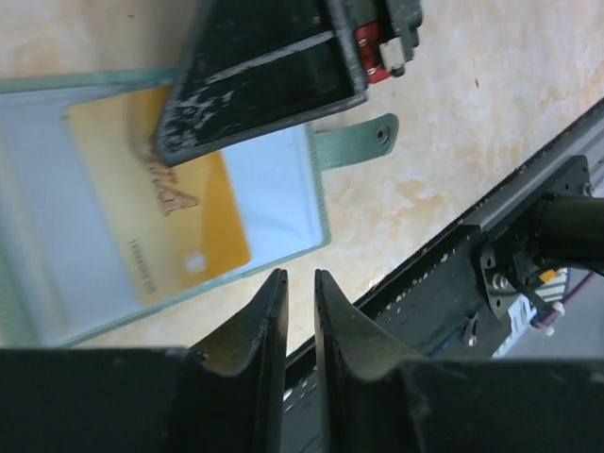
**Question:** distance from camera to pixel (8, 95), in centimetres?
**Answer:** 14.8 cm

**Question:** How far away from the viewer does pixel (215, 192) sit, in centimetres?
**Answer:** 19.7 cm

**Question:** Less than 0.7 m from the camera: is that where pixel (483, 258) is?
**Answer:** yep

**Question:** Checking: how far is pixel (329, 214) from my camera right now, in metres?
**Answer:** 0.244 m

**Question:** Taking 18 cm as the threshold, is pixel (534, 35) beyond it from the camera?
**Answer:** yep

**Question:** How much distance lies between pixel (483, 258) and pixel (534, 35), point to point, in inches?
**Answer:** 8.2 in

